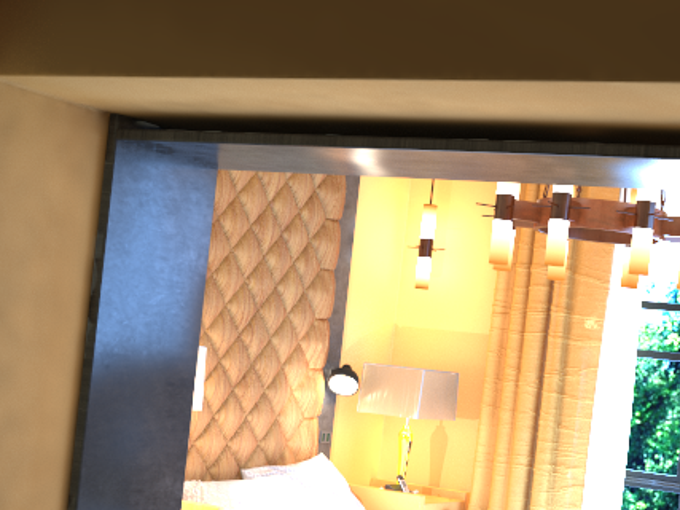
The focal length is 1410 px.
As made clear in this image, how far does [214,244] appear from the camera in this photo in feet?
24.3

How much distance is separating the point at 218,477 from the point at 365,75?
4119 millimetres

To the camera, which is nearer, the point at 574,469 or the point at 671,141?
the point at 671,141

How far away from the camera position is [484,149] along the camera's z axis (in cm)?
425

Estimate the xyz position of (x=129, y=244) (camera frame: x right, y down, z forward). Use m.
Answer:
(-0.73, -0.03, 5.08)

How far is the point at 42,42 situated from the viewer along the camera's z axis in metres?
4.47

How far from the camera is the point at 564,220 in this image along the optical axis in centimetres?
610

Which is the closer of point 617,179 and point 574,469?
point 617,179

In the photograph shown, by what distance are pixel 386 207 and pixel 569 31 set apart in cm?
552

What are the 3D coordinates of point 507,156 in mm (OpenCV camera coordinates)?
(505, -295, 4276)

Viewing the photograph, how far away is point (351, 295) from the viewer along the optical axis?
875 centimetres

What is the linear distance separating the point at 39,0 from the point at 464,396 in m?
5.00

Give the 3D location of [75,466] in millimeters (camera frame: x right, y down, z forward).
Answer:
(-908, 729, 4930)

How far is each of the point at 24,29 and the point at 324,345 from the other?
4083 mm

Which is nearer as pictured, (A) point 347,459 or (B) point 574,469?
(B) point 574,469

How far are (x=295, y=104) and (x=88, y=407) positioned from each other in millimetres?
1349

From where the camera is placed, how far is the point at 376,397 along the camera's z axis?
27.7 ft

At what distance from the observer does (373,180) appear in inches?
350

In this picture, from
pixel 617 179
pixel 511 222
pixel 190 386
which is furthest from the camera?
pixel 511 222

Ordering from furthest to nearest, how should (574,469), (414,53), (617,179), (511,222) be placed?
(574,469) > (511,222) > (617,179) > (414,53)

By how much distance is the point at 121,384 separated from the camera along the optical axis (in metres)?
5.08

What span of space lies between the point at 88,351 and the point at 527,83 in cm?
204

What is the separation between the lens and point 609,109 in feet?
12.5
